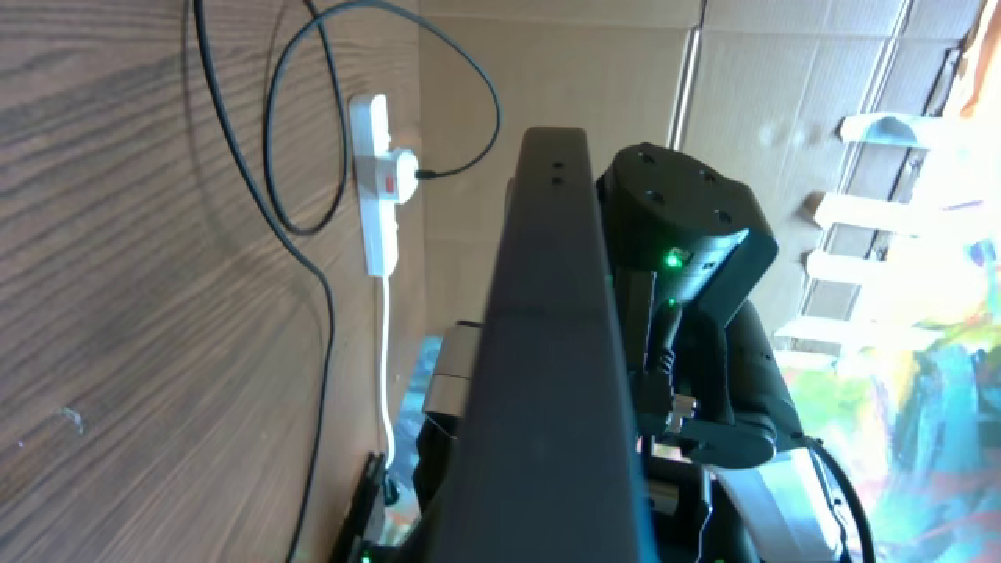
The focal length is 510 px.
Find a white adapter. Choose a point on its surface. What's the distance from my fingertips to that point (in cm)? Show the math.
Where the fingertips would meet: at (496, 462), depth ≈ 9.5 cm
White adapter: at (383, 166), depth ≈ 53.0 cm
Ahead = object depth - fingertip depth = 53.0 - 9.5 = 43.5 cm
Right of the fingertips ≈ -12.2 cm
Down from the fingertips ≈ -15.5 cm
Straight-line distance = √(ahead² + right² + down²) = √(43.5² + (-12.2)² + (-15.5)²) = 47.8 cm
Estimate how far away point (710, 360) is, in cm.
22.3
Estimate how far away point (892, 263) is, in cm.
94.5
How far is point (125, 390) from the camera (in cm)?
23.2
